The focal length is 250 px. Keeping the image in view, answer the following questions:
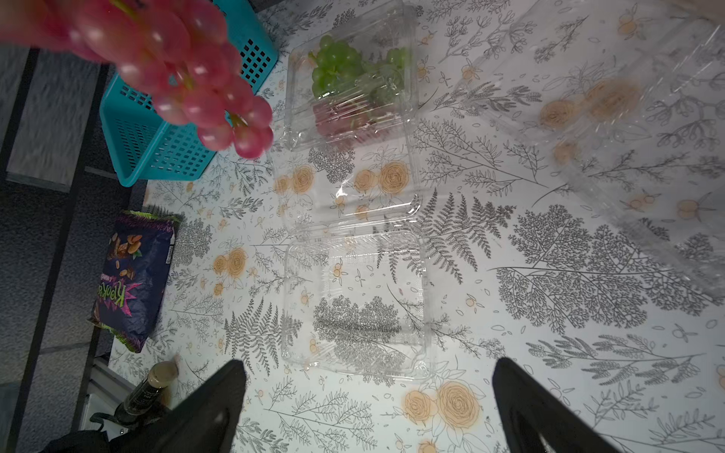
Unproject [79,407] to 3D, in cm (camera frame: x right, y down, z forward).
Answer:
(-63.0, 36.7, 55.8)

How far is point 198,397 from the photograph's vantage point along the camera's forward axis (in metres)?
0.075

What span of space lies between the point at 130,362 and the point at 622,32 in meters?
0.878

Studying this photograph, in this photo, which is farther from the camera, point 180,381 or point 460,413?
point 180,381

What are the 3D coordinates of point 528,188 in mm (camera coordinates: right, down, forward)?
(162, -37, 253)

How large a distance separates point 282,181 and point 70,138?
0.505 metres

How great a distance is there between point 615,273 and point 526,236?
0.070m

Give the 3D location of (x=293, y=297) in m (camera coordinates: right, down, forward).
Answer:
(-0.101, 0.091, 0.358)

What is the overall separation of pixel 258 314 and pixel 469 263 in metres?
0.305

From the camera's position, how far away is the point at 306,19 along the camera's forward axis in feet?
1.431

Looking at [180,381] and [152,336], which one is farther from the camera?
[152,336]

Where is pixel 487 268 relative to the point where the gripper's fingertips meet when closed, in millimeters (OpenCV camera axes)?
(123, -13, 163)

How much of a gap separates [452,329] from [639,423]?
0.477 feet

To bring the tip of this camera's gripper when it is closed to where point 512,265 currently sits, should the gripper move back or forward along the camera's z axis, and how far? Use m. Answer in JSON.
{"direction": "forward", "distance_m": 0.153}

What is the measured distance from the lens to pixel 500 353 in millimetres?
242

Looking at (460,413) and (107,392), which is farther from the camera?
(107,392)

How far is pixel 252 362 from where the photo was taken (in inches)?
14.69

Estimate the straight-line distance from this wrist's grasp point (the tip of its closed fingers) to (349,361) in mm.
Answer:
235

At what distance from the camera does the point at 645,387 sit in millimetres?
197

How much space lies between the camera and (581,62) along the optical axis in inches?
9.81

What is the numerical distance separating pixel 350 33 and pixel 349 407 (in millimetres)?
482

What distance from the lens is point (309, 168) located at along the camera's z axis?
382 millimetres

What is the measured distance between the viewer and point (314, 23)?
42.6cm

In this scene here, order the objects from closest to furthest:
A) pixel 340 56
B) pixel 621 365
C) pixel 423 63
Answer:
pixel 621 365 → pixel 340 56 → pixel 423 63

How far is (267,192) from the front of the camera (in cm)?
41.3

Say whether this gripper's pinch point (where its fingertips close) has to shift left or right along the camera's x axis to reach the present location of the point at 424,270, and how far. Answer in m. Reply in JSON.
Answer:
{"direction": "right", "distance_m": 0.065}

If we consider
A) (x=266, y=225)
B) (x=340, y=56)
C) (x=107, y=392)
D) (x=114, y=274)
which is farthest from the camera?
(x=107, y=392)
